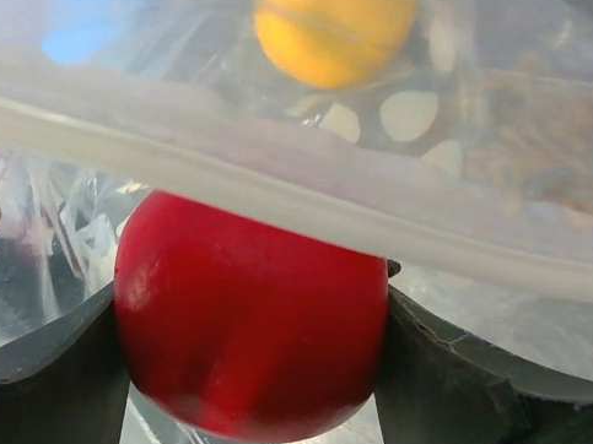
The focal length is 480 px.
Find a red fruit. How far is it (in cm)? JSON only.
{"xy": [253, 321], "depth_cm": 9.9}
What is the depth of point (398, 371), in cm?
10.8
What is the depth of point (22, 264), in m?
0.414
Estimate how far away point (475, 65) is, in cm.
23.2
